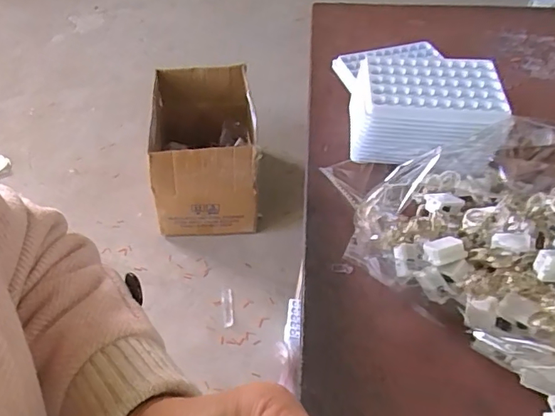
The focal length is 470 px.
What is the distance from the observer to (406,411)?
35.7cm

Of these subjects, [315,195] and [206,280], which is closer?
[315,195]

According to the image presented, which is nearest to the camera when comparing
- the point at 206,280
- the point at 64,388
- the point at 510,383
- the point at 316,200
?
the point at 64,388

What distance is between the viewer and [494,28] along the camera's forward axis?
0.69m

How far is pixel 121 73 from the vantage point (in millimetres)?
1797

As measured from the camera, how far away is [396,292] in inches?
16.03

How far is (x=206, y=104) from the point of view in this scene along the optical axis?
149.1 cm

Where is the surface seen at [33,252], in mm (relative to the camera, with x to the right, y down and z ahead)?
(-175, 32, 317)

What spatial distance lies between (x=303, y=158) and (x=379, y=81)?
4.223 feet

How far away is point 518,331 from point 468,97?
230 millimetres

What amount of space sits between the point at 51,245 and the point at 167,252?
0.96 m

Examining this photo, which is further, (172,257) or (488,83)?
(172,257)

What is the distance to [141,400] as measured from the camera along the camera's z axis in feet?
0.79

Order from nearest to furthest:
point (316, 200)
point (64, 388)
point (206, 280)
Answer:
1. point (64, 388)
2. point (316, 200)
3. point (206, 280)

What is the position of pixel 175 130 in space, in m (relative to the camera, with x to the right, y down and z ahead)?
(-0.352, -0.264, 1.573)

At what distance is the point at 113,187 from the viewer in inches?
57.02

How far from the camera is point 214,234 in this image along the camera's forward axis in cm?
131.5

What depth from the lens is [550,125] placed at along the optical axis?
0.45 metres

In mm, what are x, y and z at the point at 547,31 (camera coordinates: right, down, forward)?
(355, -238, 700)

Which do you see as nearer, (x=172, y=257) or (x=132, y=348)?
(x=132, y=348)

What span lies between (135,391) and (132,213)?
3.881ft

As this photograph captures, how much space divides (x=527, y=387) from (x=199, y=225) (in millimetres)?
997

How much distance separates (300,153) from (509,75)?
1.18 m
